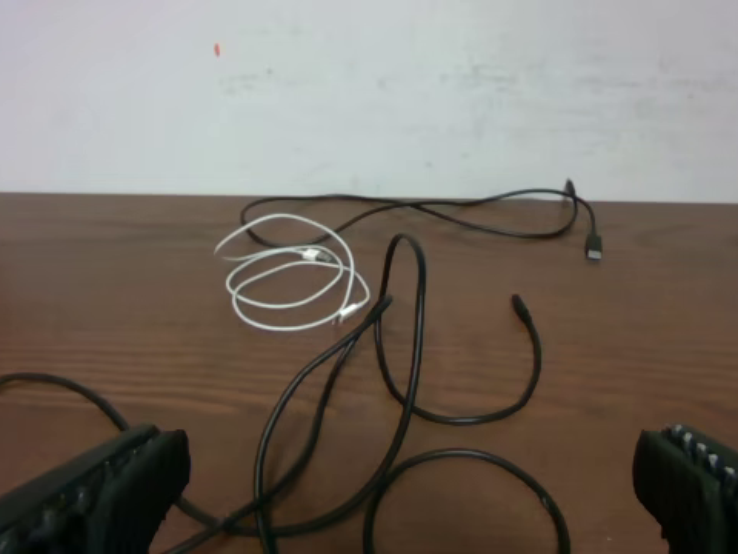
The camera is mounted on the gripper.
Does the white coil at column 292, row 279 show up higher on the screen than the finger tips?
yep
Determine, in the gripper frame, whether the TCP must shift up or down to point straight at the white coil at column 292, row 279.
down
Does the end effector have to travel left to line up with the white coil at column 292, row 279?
yep
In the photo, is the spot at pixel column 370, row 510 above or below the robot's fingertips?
below
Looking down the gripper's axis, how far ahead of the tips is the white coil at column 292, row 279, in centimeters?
33.8 centimeters
